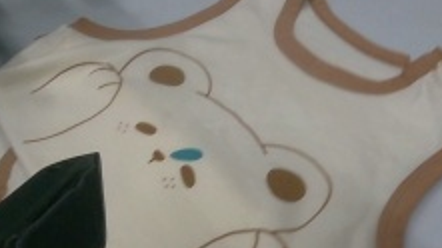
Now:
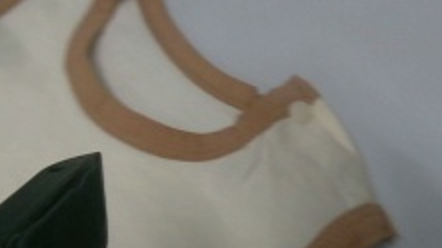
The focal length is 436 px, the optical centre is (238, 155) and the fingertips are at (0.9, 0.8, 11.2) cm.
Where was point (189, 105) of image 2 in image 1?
[365, 65]
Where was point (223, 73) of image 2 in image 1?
[383, 49]
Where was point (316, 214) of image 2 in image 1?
out of view
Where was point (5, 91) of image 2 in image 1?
[240, 55]
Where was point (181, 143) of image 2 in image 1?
[367, 84]
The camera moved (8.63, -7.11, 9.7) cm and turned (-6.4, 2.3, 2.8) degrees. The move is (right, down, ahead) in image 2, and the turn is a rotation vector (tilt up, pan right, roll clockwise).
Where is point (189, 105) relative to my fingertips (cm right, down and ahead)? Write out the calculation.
Same point in image 1: (365, 65)
Lens distortion: small
With the camera's turn undone = (365, 65) rotated by (6.4, -2.3, -2.8) degrees = (344, 8)
Parallax in x = 344 - 189 = 155 px
Pixels from centre = 344 - 238 = 106 px
Depth = (focal length × move right - pixels from centre × move ahead) / parallax = (436 × 8.63 - 106 × 9.7) / 155 = (3762.68 - 1028.2) / 155 = 2734.48 / 155 = 17.6 cm
Right of the camera = (x - centre x) × depth / focal length = (189 - 238) × 17.6 / 436 = -2.0 cm
Down from the camera = (y - centre y) × depth / focal length = (105 - 155) × 17.6 / 436 = -2.0 cm
Offset = (right, down, depth) - fingertips = (-2.0, -2.0, 17.6) - (0.9, 0.8, 11.2) = (-2.9, -2.8, 6.4) cm
Between the fingers? no
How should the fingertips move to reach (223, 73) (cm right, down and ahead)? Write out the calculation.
Same point in image 1: (383, 49)
Lens distortion: small
With the camera's turn undone = (383, 49) rotated by (6.4, -2.3, -2.8) degrees = (362, -9)
Parallax in x = 362 - 223 = 139 px
Pixels from centre = 362 - 238 = 124 px
Depth = (focal length × move right - pixels from centre × move ahead) / parallax = (436 × 8.63 - 124 × 9.7) / 139 = (3762.68 - 1202.8) / 139 = 2559.88 / 139 = 18.4 cm
Right of the camera = (x - centre x) × depth / focal length = (223 - 238) × 18.4 / 436 = -0.6 cm
Down from the camera = (y - centre y) × depth / focal length = (73 - 155) × 18.4 / 436 = -3.5 cm
Offset = (right, down, depth) - fingertips = (-0.6, -3.5, 18.4) - (0.9, 0.8, 11.2) = (-1.5, -4.3, 7.2) cm
Between the fingers? no
